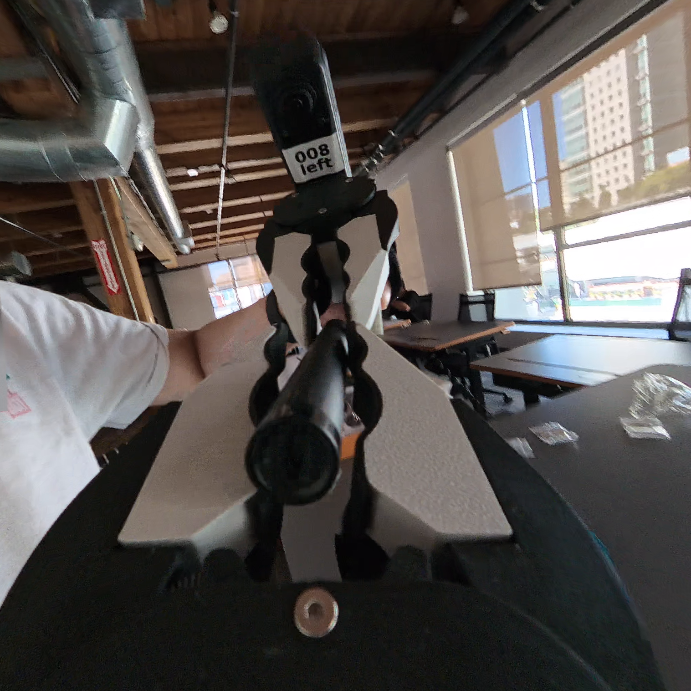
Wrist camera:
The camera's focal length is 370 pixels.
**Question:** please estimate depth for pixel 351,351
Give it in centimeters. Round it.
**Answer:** ~12 centimeters

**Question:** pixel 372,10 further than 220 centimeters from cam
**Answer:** Yes

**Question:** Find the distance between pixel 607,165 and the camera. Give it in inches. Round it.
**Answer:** ~142 inches

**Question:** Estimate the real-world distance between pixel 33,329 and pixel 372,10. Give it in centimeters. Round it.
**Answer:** ~396 centimeters

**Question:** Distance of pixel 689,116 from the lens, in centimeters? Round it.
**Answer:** ~302 centimeters

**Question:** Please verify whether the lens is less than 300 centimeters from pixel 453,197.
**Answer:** No

